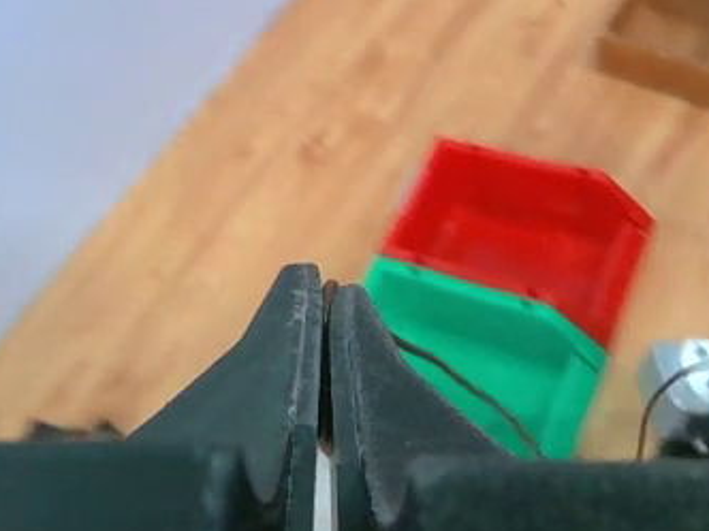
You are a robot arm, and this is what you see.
Is the surface at (197, 391) more remote from the camera than the surface at (75, 28)? -> nope
Is the surface at (684, 45) more remote from the camera than the surface at (635, 229)? -> yep
Is the surface at (161, 299) more remote from the camera than the surface at (1, 22)? -> yep
I'd like the distance from the camera to the surface at (594, 148). Measure in cm. -> I'd estimate 81.2 cm.
